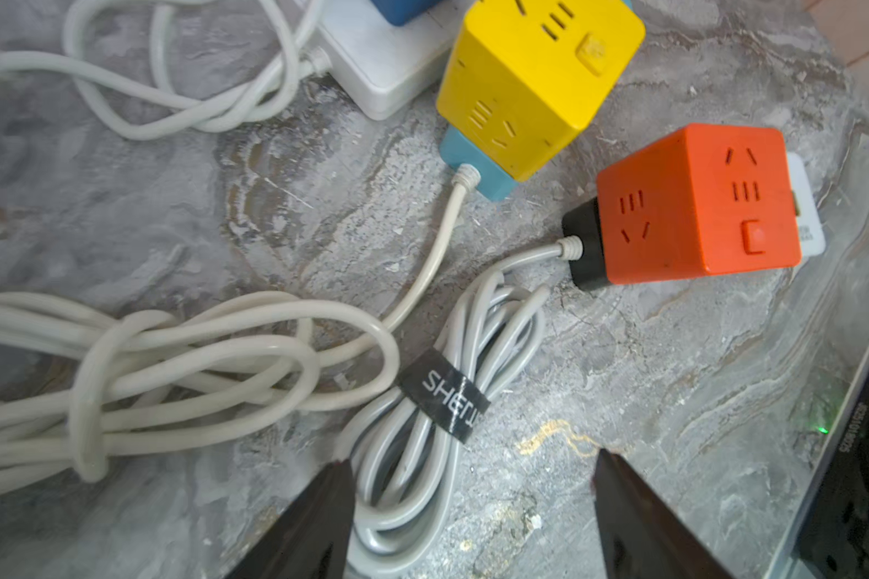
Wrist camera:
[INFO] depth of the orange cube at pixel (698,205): 15 cm
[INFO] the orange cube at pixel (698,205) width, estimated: 6 cm
